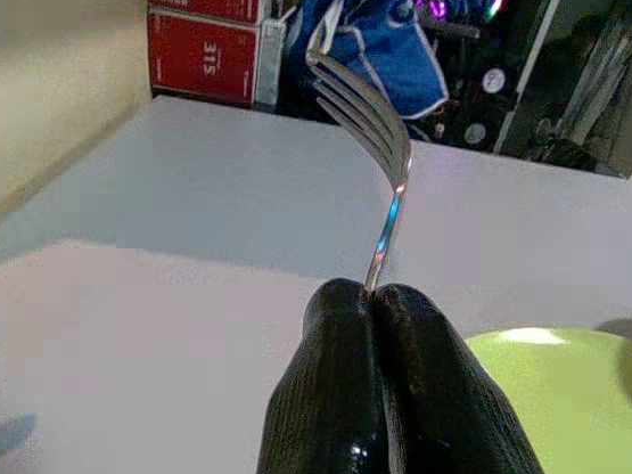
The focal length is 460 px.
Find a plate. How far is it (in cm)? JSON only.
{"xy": [606, 408], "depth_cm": 26.0}
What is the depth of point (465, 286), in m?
0.350
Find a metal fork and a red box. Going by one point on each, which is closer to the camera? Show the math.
Metal fork: pixel (371, 129), depth: about 12.3 cm
Red box: pixel (202, 56), depth: about 65.2 cm
Depths: 12.3 < 65.2
Answer: metal fork
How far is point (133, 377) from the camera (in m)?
0.231
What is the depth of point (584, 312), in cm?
34.7
